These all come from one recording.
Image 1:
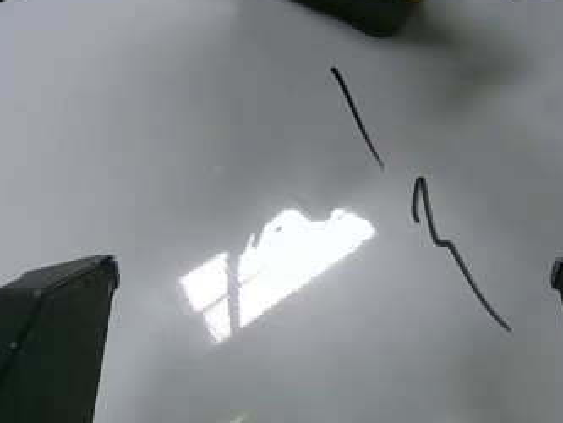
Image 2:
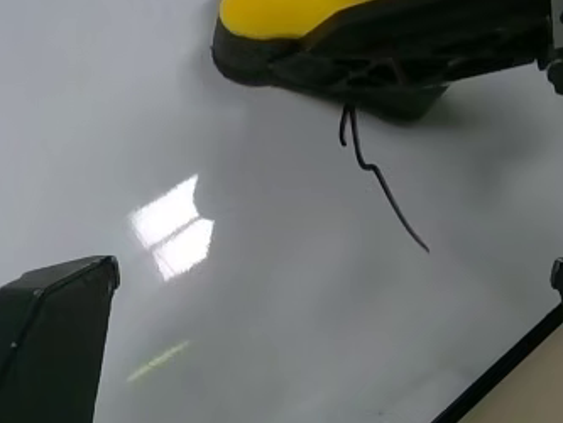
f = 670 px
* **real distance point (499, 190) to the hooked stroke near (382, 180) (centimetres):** 4.0
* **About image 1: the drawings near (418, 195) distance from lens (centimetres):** 18.8
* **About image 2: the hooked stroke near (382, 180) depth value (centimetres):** 19.9
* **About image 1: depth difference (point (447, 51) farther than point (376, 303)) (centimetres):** 4.0
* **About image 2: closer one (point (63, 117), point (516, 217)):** point (63, 117)
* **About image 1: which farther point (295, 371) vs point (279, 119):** point (279, 119)
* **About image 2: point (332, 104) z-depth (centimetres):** 20.1
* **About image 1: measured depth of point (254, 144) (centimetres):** 18.2
